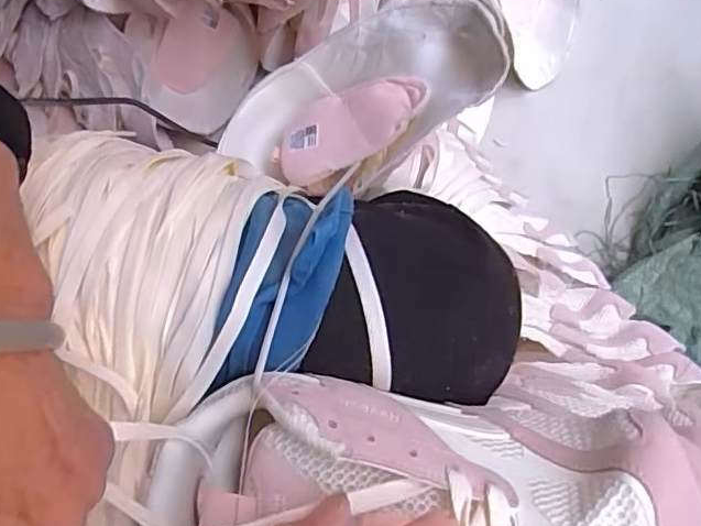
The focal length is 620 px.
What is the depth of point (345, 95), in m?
0.45
